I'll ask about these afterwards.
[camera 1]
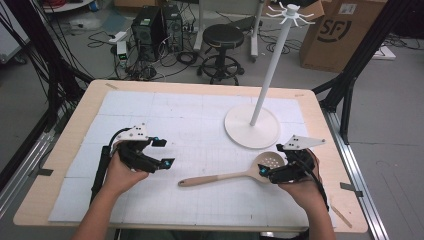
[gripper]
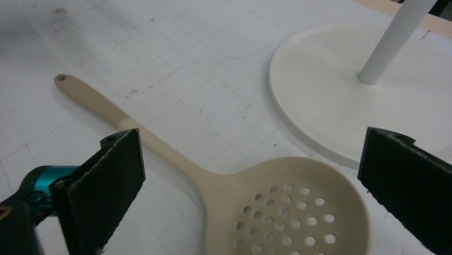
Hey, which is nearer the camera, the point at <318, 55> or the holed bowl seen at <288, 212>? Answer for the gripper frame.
the holed bowl seen at <288, 212>

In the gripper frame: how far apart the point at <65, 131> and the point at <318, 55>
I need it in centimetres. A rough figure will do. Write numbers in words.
twenty-eight centimetres

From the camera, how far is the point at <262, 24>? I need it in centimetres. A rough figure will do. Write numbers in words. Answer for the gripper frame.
thirty-two centimetres

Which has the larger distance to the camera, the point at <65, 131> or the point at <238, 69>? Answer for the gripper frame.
the point at <238, 69>

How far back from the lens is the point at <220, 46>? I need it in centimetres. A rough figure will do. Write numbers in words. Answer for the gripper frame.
thirty centimetres

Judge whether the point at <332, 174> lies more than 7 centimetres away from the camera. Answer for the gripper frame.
yes

